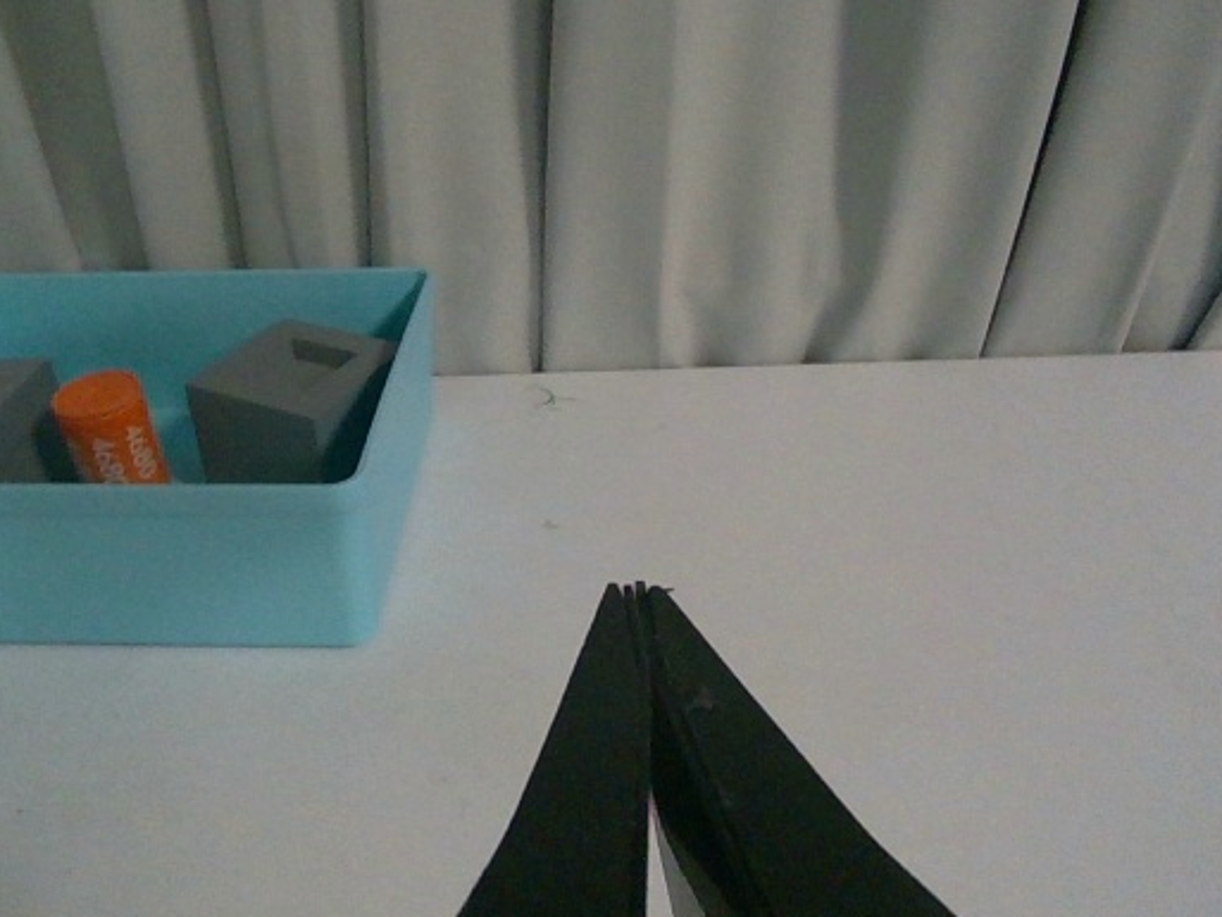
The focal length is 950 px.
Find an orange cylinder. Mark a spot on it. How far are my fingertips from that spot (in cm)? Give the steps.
Where the fingertips would meet: pixel (595, 605), depth ≈ 10.0 cm
Orange cylinder: pixel (103, 410), depth ≈ 49.6 cm
Ahead = object depth - fingertip depth = 49.6 - 10.0 = 39.6 cm
Right of the fingertips ≈ -22.7 cm
Down from the fingertips ≈ -1.3 cm
Straight-line distance = √(ahead² + right² + down²) = √(39.6² + (-22.7)² + (-1.3)²) = 45.7 cm
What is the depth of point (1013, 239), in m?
0.64
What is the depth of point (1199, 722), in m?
0.41
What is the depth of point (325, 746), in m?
0.41
